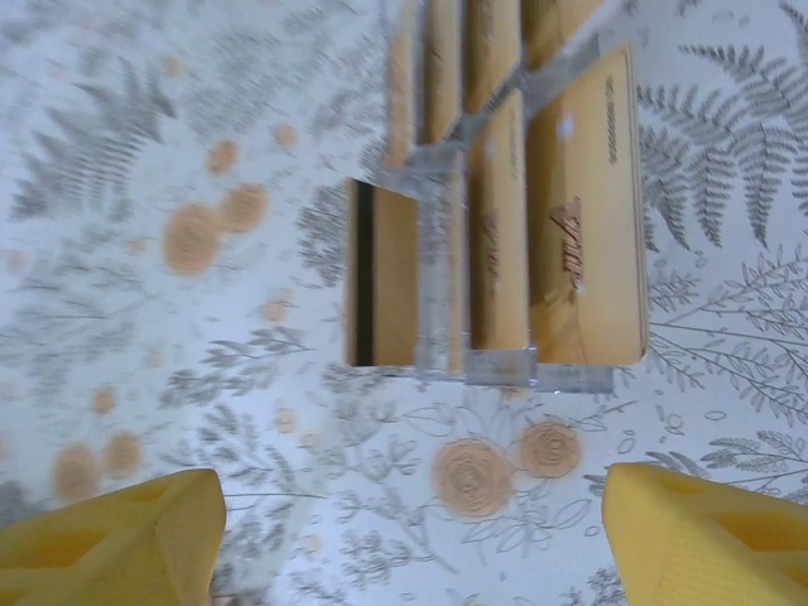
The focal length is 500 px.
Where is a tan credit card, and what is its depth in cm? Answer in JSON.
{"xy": [585, 205], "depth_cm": 14.7}
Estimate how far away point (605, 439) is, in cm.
22.7
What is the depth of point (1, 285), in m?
0.356
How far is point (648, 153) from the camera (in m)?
0.233
